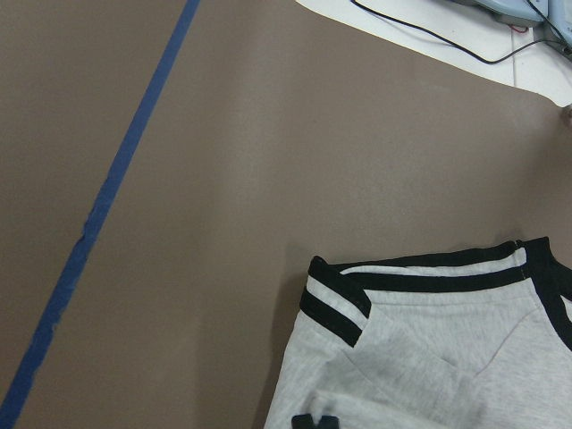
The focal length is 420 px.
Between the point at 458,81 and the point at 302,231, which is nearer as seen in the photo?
the point at 302,231

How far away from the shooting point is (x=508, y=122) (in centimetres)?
38.7

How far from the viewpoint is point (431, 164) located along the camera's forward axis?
0.34 m

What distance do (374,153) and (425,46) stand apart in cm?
31.3

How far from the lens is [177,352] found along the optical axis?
0.24 m

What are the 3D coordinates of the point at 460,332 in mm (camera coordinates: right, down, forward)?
(121, 81, 290)

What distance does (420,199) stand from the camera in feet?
1.07

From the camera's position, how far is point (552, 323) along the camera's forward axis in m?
0.31

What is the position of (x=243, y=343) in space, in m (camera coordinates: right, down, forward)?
(-0.026, 0.077, 0.252)

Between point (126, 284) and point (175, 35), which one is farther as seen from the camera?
point (175, 35)

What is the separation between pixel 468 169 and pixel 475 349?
0.491 ft

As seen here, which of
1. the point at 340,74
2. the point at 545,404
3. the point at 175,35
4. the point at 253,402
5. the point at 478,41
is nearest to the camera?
the point at 253,402

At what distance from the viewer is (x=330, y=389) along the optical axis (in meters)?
0.25

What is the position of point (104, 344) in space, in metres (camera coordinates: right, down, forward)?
(-0.102, 0.071, 0.232)

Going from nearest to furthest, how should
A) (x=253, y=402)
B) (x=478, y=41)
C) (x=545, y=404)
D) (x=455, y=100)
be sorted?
1. (x=253, y=402)
2. (x=545, y=404)
3. (x=455, y=100)
4. (x=478, y=41)

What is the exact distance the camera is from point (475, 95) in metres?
0.39

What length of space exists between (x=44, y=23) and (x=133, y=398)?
0.872 feet

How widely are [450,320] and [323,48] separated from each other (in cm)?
24.4

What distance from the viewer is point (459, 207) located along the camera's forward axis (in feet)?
1.10

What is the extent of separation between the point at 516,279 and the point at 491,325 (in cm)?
4.7

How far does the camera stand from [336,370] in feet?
0.83

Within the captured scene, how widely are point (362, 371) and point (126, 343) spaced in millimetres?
142

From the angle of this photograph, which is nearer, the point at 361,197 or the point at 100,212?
the point at 100,212
